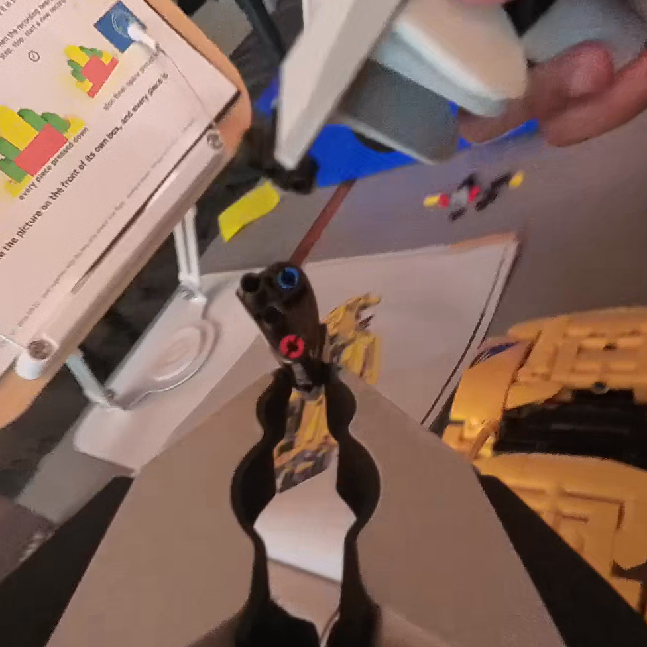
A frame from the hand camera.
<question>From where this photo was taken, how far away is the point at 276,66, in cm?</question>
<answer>73.4 centimetres</answer>
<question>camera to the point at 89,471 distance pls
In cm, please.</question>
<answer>44.8 centimetres</answer>
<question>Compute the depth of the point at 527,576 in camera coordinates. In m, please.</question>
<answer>0.071 metres</answer>
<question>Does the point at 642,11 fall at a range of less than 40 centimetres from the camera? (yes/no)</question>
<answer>yes</answer>
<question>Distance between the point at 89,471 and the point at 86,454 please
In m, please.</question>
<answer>0.025 metres</answer>
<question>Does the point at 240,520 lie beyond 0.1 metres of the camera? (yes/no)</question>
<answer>no</answer>
